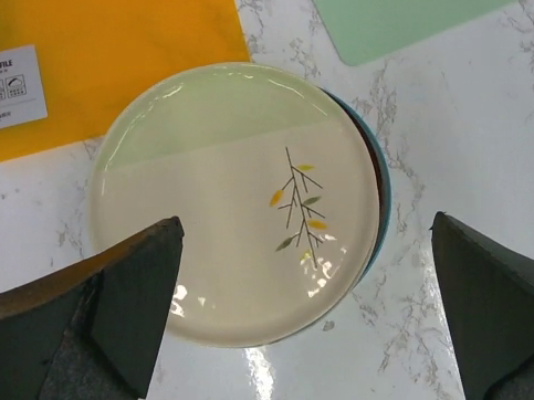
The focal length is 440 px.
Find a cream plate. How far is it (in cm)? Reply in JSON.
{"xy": [239, 149], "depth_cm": 33.7}
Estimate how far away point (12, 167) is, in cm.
38.5
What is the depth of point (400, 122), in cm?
39.0
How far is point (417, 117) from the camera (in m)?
0.390
